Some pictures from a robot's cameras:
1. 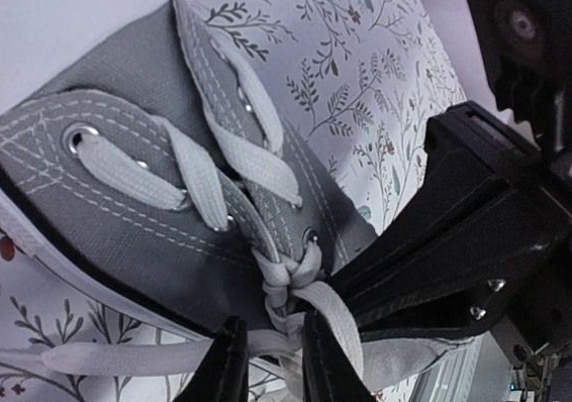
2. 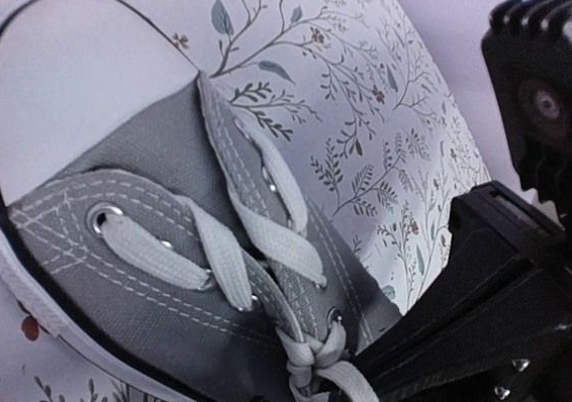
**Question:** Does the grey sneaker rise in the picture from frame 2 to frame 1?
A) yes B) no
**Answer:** A

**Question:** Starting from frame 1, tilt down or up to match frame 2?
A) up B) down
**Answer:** A

